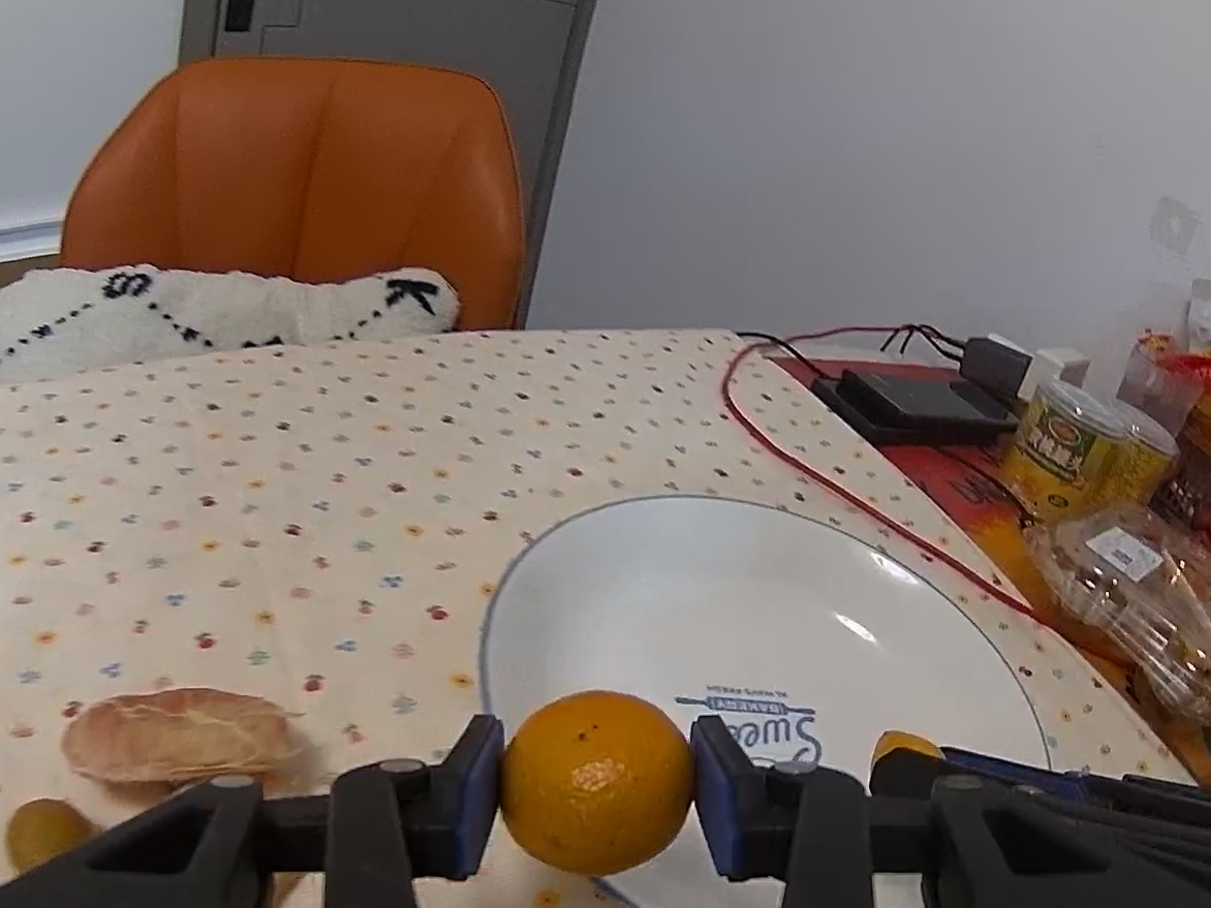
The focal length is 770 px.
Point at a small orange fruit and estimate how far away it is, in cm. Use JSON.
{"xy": [596, 772], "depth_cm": 13.1}
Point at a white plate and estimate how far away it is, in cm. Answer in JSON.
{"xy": [756, 618], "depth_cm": 31.0}
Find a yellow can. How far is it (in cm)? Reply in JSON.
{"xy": [1066, 440], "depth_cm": 45.2}
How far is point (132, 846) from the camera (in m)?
0.07
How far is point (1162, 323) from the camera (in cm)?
66.5
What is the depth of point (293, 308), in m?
0.63
